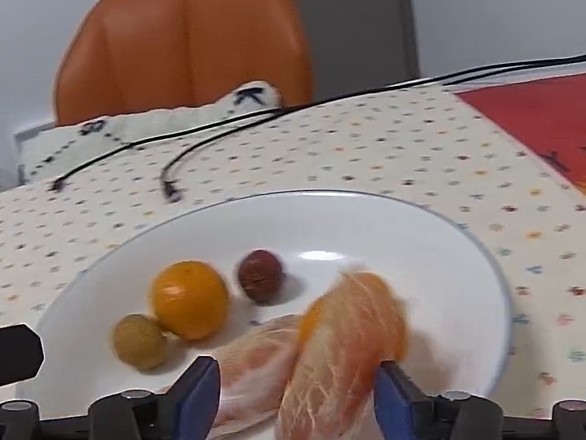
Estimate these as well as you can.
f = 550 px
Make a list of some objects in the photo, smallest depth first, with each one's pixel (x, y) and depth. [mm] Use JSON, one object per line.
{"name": "small brown fruit", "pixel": [138, 341], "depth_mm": 243}
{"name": "orange fruit", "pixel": [190, 299], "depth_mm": 250}
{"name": "small brown fruit", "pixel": [261, 274], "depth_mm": 272}

